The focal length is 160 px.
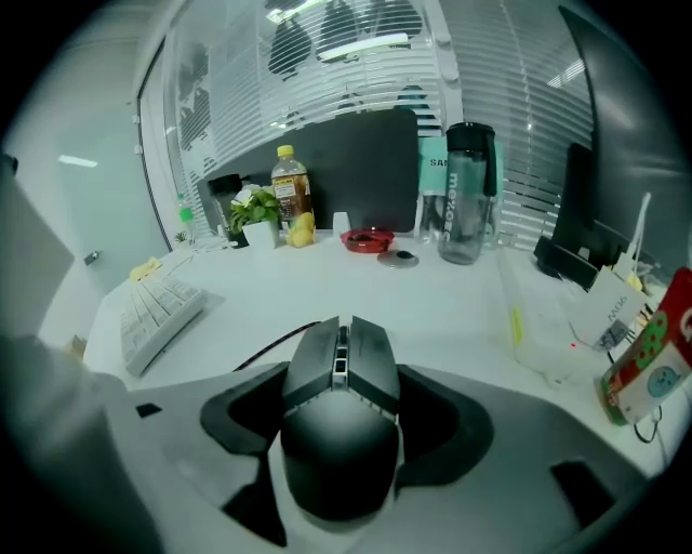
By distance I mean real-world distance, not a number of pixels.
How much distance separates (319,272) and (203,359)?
7.10 inches

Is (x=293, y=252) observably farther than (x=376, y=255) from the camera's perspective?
Yes

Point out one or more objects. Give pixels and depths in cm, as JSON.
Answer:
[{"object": "black mouse", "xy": [341, 433], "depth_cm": 6.1}]

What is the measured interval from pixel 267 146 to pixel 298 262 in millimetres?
322

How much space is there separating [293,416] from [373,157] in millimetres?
369

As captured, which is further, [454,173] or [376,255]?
[376,255]

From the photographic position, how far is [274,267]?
0.891 feet

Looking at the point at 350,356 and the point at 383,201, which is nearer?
the point at 350,356

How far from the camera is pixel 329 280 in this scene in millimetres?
220

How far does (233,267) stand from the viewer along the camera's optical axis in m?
0.293

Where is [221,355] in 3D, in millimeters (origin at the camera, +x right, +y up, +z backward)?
(-117, -70, -123)

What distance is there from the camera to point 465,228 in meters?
0.200

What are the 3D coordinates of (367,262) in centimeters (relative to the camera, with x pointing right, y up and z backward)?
(3.3, 3.0, -25.8)

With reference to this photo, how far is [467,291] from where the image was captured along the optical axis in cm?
17.3

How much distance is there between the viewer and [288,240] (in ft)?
1.119

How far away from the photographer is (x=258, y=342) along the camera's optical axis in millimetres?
137

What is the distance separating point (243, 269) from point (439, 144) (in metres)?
0.425

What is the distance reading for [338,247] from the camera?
1.053 feet
